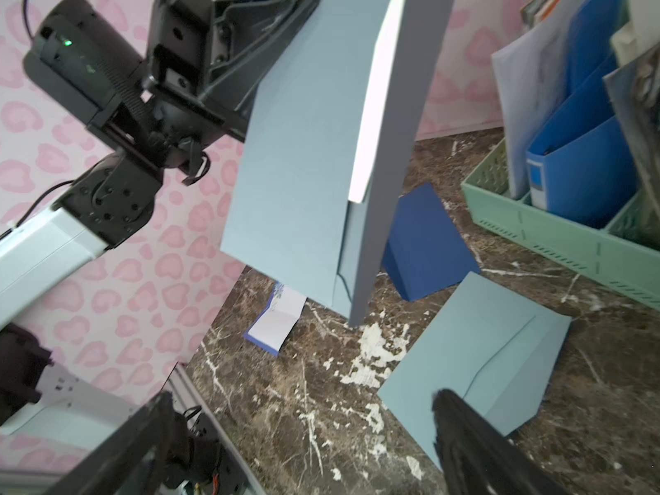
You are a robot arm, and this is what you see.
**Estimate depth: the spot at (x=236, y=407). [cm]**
Approximately 54.8 cm

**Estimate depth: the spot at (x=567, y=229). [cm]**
Approximately 32.7 cm

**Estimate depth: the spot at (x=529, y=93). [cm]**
Approximately 27.9 cm

